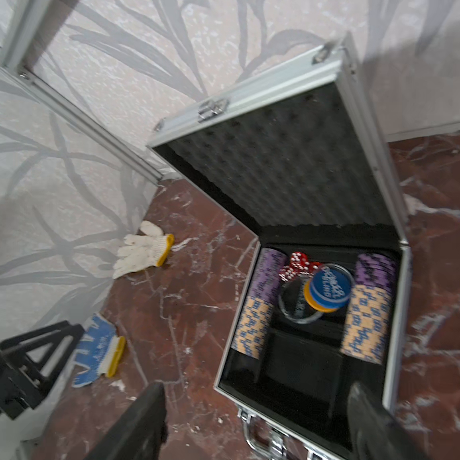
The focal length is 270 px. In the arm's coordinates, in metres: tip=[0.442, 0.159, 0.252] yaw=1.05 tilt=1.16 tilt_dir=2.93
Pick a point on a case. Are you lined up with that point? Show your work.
Case: at (281, 148)
Going straight down, the gripper lands at: (395, 422)
Offset right in the image ~ -0.007 m
Offset up in the image ~ 0.187 m
Image right, in the arm's axes = (cos(yaw), sin(yaw)) = (cos(1.05), sin(1.05)) = (0.498, 0.867)
Image up, in the arm's axes = (-sin(yaw), cos(yaw)) = (-0.867, 0.498)
Move = offset right * image right + offset up * image up = -0.007 * (0.498, 0.867) + 0.187 * (-0.867, 0.498) = (-0.166, 0.087) m
Target = tip + move = (0.442, 0.159) + (-0.166, 0.087) = (0.276, 0.246) m
Distance to move = sqrt((-0.166)**2 + 0.087**2) = 0.187 m
Lined up (within 0.02 m)? 0.187 >= 0.02, so no
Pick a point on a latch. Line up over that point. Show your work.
Latch: at (212, 108)
Going straight down, the gripper lands at: (395, 422)
Offset right in the image ~ -0.031 m
Offset up in the image ~ 0.181 m
Image right, in the arm's axes = (cos(yaw), sin(yaw)) = (cos(1.05), sin(1.05)) = (0.498, 0.867)
Image up, in the arm's axes = (-sin(yaw), cos(yaw)) = (-0.867, 0.498)
Move = offset right * image right + offset up * image up = -0.031 * (0.498, 0.867) + 0.181 * (-0.867, 0.498) = (-0.172, 0.063) m
Target = tip + move = (0.442, 0.159) + (-0.172, 0.063) = (0.270, 0.222) m
Distance to move = sqrt((-0.172)**2 + 0.063**2) = 0.183 m
Lined up to begin with (within 0.02 m)? 0.183 >= 0.02, so no
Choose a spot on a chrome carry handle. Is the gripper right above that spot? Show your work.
Chrome carry handle: at (273, 452)
Going straight down, the gripper lands at: (395, 422)
Offset right in the image ~ -0.127 m
Offset up in the image ~ -0.024 m
Image right, in the arm's axes = (cos(yaw), sin(yaw)) = (cos(1.05), sin(1.05)) = (0.498, 0.867)
Image up, in the arm's axes = (-sin(yaw), cos(yaw)) = (-0.867, 0.498)
Move = offset right * image right + offset up * image up = -0.127 * (0.498, 0.867) + (-0.024) * (-0.867, 0.498) = (-0.042, -0.122) m
Target = tip + move = (0.442, 0.159) + (-0.042, -0.122) = (0.400, 0.037) m
Distance to move = sqrt((-0.042)**2 + (-0.122)**2) = 0.129 m
Lined up (within 0.02 m)? 0.129 >= 0.02, so no
